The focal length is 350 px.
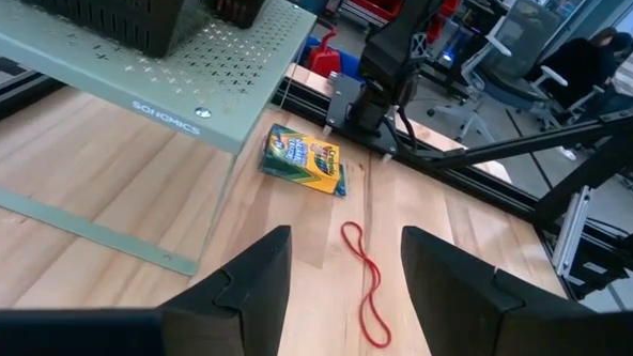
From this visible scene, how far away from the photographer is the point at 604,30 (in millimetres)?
3170

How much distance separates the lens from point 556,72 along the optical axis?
3001 millimetres

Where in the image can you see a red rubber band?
(372, 288)

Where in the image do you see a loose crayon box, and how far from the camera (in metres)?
(306, 163), 0.437 metres

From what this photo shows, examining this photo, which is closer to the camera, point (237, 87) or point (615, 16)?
point (237, 87)

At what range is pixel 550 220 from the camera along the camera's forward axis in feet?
1.976

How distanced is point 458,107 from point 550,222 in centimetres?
288.5

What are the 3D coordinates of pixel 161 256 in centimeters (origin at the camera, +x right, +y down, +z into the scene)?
(-13.3, 6.7, 29.5)

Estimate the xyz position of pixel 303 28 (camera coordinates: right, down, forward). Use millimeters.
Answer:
(-15, -171, 397)

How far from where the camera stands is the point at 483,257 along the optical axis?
19.10 inches

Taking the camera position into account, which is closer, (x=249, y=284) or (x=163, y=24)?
(x=249, y=284)

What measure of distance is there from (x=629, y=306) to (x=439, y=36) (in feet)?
8.898

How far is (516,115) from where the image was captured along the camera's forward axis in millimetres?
3662

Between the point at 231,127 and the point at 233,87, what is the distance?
49mm

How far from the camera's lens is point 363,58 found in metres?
0.499

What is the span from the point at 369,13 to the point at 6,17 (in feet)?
11.876

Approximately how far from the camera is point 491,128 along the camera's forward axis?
315.9cm

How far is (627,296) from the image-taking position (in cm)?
226.1

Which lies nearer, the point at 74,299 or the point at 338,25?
the point at 74,299
